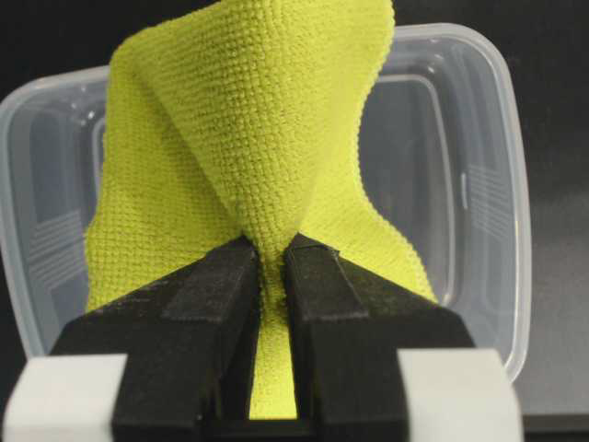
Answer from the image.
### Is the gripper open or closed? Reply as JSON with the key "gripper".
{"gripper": "closed"}

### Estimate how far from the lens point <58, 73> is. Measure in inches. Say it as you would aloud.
eleven inches

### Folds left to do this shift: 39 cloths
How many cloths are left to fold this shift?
39 cloths

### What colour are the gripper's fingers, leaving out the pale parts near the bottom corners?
They are black.

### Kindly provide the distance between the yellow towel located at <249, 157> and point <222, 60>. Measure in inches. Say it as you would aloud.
one inch

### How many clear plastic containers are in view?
There is one clear plastic container.

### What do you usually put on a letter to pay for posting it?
A postage stamp

